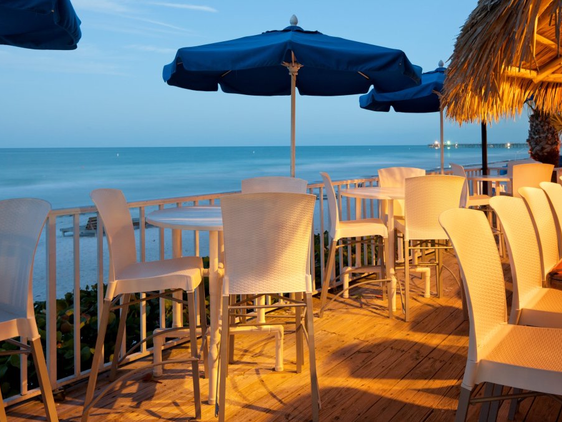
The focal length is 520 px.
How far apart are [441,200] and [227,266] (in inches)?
81.6

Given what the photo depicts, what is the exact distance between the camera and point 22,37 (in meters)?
3.01

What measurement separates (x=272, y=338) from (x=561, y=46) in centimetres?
312

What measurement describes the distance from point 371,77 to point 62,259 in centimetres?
1081

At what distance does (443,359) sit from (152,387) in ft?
5.89

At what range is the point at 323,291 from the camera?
4.49m

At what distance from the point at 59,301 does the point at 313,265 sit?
2.09 m

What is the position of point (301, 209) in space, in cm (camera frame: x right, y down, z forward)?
(11, -1, 266)

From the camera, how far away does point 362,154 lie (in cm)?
7869

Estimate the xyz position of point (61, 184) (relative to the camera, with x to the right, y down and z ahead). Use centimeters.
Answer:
(-1570, -193, 3822)

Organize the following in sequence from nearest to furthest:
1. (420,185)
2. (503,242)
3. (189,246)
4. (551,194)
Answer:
(551,194) < (420,185) < (503,242) < (189,246)

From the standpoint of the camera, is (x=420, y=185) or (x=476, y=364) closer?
(x=476, y=364)

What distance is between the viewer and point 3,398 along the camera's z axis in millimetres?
2969

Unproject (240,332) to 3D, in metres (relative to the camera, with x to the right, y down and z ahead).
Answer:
(-0.24, 0.71, 3.08)

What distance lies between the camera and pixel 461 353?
11.0ft

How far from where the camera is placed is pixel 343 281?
5064 mm

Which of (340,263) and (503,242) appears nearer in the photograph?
(340,263)

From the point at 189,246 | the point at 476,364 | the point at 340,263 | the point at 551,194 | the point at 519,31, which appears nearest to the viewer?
the point at 476,364

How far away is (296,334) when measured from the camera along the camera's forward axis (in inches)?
130

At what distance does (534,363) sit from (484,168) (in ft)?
25.4

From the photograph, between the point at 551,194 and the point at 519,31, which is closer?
the point at 519,31

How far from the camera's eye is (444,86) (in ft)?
13.1

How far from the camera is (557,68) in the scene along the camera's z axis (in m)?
4.02
